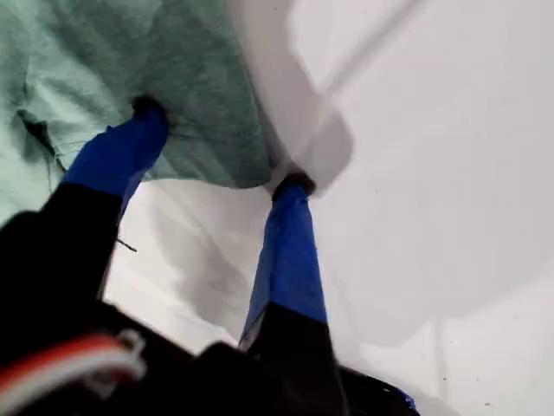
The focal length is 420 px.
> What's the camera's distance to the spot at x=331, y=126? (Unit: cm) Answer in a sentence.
From where the picture was taken, the spot at x=331, y=126 is about 16.0 cm away.
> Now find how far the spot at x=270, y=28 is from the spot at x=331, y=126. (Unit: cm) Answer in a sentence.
Measured in 3D, the distance from the spot at x=331, y=126 to the spot at x=270, y=28 is 4.2 cm.
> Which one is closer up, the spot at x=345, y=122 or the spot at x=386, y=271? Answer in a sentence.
Comparing the spot at x=345, y=122 and the spot at x=386, y=271, the smaller distance from the camera belongs to the spot at x=345, y=122.
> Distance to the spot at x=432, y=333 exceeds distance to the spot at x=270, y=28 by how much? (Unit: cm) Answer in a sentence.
Along the optical axis, the spot at x=432, y=333 is offset behind the spot at x=270, y=28 by 10.2 cm.
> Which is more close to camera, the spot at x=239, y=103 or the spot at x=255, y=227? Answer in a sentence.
When the spot at x=239, y=103 and the spot at x=255, y=227 are compared by distance to the camera, the closer is the spot at x=239, y=103.
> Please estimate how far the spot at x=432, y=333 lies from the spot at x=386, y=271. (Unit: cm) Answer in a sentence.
As the crow flies, the spot at x=432, y=333 to the spot at x=386, y=271 is 5.8 cm.
